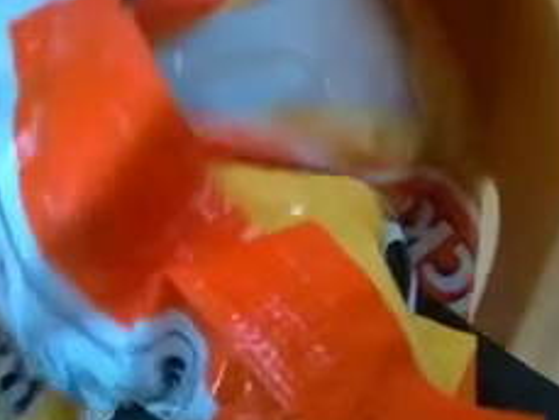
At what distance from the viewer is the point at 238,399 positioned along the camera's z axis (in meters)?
0.066

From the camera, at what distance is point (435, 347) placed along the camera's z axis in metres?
0.076

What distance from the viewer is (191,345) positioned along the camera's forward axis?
0.234 ft

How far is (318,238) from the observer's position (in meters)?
0.076

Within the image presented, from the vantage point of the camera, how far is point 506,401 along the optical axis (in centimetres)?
6.7

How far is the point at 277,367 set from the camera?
0.069 meters

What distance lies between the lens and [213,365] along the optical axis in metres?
0.069

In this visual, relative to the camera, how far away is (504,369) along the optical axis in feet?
0.237

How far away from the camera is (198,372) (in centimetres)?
6.9
